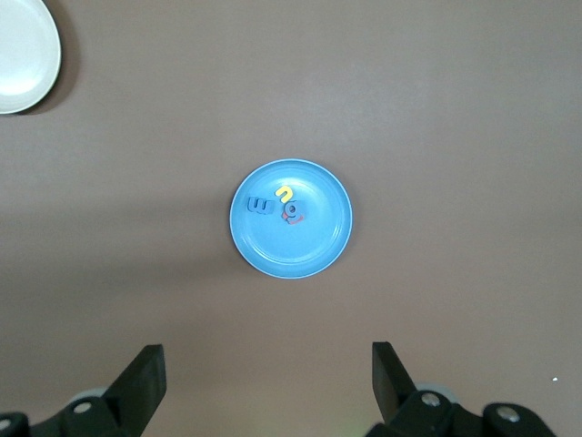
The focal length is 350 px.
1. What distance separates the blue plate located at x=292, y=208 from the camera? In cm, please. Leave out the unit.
58.6
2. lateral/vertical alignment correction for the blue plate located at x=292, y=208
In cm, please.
1.4 to the right and 2.9 up
